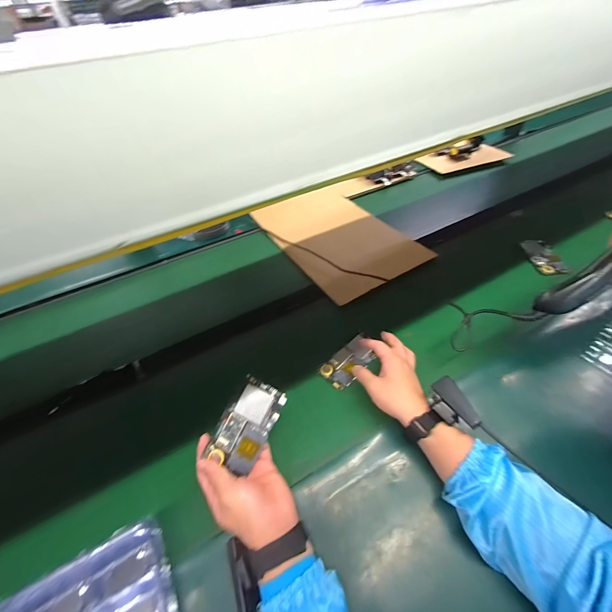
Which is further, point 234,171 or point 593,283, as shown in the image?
point 234,171

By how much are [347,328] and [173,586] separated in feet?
1.653

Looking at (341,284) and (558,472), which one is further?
(341,284)

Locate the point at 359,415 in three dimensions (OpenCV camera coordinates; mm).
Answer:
(90, 183, 488)

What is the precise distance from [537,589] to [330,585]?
0.214 meters

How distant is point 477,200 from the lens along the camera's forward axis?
0.896 metres

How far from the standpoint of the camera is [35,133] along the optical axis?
38.2cm

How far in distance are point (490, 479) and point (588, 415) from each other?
0.894 feet

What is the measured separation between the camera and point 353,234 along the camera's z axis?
0.799 metres

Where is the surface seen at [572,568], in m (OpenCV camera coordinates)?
(0.263, 0.260, 0.289)

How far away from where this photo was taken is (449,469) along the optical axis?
376 millimetres

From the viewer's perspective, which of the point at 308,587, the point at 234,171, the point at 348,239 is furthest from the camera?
the point at 348,239

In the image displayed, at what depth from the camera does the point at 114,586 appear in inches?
13.12

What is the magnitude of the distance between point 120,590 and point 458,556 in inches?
15.65

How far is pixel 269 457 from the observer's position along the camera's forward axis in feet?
1.312

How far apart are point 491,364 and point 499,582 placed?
32.6 centimetres

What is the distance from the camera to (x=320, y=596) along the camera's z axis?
0.290 metres

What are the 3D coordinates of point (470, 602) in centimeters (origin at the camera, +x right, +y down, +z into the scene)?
(18.5, 33.3, 32.8)

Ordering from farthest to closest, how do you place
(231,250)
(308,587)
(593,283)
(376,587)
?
(231,250)
(593,283)
(376,587)
(308,587)

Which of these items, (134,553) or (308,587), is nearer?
(308,587)

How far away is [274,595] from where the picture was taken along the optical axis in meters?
0.294

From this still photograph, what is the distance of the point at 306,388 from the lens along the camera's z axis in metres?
0.518

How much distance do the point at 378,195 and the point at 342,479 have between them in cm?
90.5
